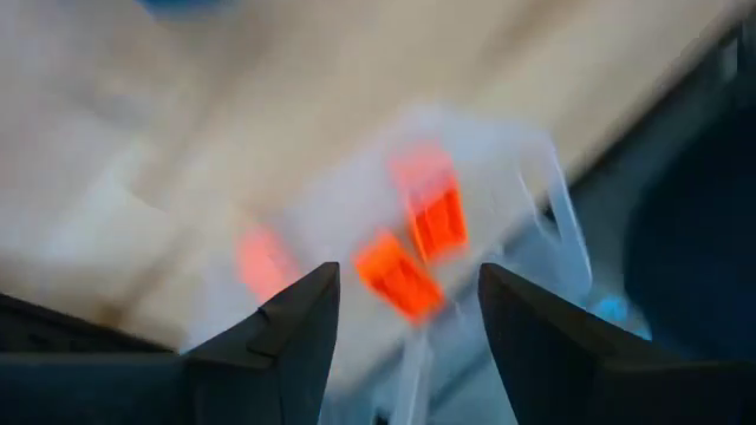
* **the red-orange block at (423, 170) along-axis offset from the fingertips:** 5.6 inches
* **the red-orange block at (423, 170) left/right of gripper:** right
